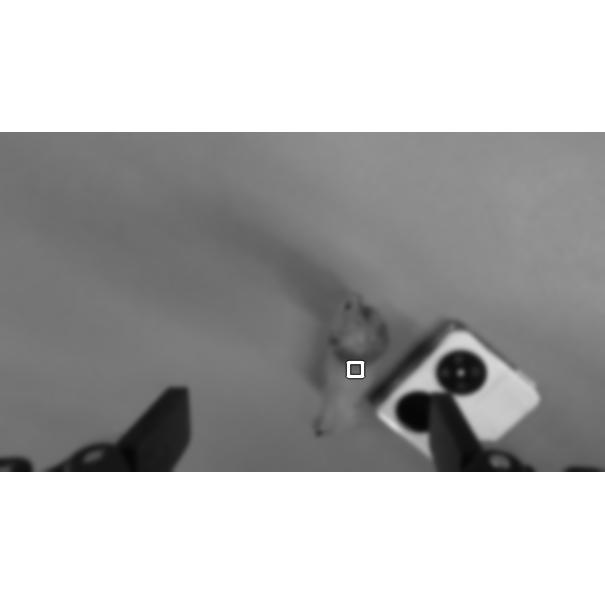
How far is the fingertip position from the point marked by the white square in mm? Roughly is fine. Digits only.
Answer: 63
